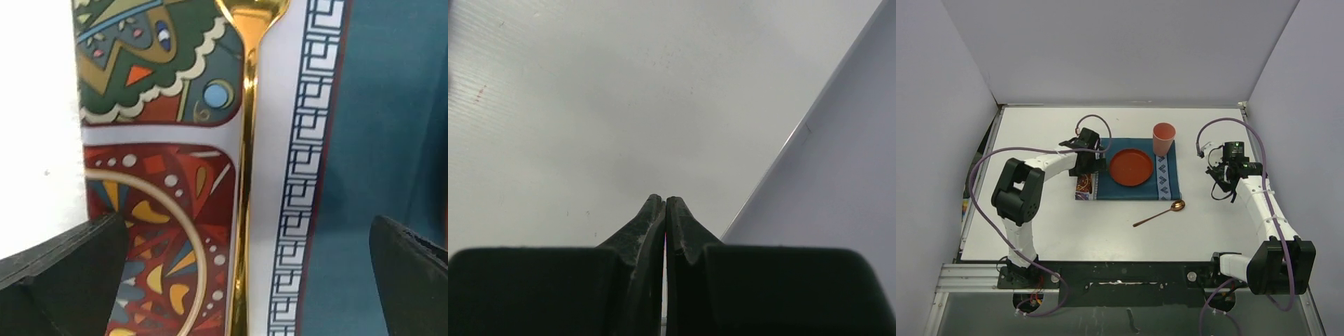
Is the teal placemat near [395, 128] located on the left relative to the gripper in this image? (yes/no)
No
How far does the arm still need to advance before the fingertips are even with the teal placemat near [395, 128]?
~2.8 centimetres
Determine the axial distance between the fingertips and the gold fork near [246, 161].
~1.7 centimetres
